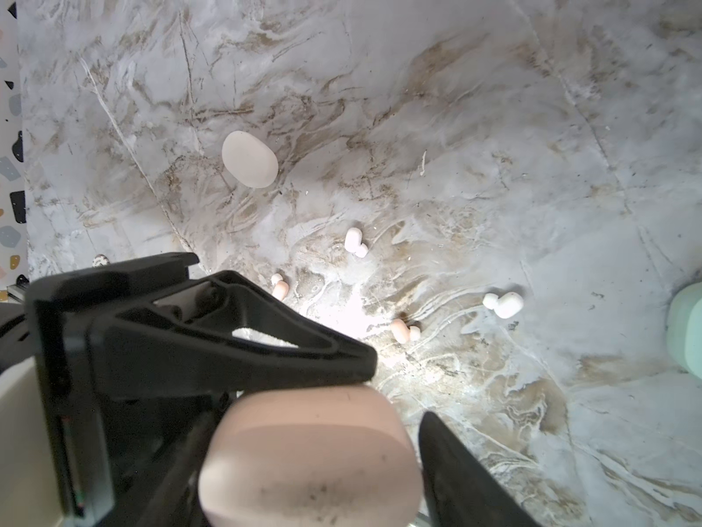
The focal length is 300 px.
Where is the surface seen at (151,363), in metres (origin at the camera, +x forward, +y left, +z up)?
(0.076, 0.056, -0.026)

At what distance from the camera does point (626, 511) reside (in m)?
0.257

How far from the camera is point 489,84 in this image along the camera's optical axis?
0.238 meters

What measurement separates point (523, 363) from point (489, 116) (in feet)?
0.617

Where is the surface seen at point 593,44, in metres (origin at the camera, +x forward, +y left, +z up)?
(0.219, -0.162, 0.139)

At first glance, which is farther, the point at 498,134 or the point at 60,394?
the point at 498,134

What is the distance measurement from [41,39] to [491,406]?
2.327ft

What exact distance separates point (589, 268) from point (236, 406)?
10.33 inches

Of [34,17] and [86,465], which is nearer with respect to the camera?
[86,465]

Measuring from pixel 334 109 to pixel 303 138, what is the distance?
3.8 centimetres

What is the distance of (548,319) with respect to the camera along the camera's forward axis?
25.2cm

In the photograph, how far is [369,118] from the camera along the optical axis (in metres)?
0.265

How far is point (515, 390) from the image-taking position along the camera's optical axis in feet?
0.873

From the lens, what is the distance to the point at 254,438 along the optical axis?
0.236 feet

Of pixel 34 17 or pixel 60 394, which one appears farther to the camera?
pixel 34 17

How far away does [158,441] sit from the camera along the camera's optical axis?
0.096 m

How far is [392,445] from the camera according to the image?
0.077 metres
